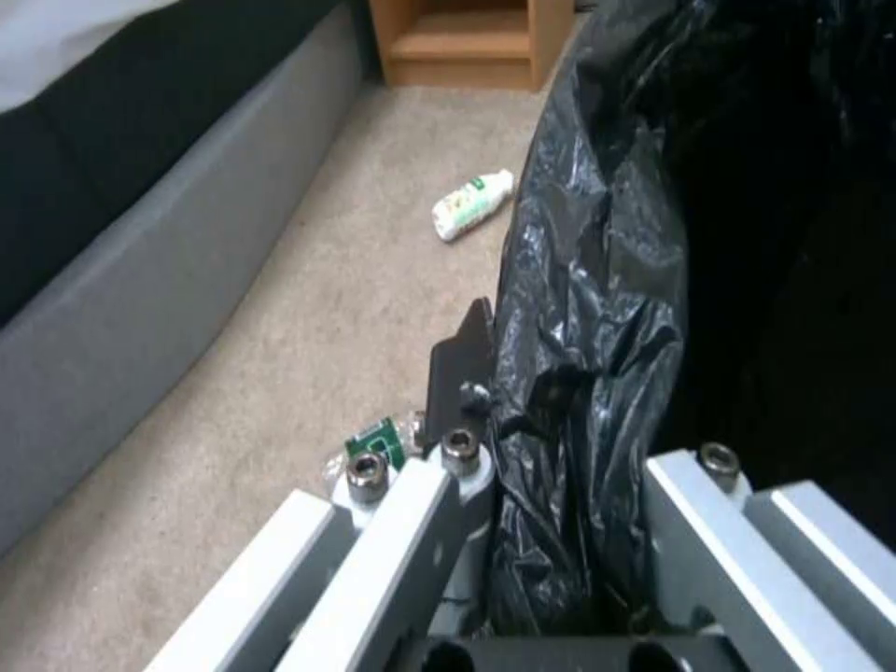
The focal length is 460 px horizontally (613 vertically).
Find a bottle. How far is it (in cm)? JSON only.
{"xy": [477, 199], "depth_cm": 70.8}
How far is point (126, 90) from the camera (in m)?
0.559
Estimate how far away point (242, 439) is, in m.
0.566
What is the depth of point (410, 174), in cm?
86.1
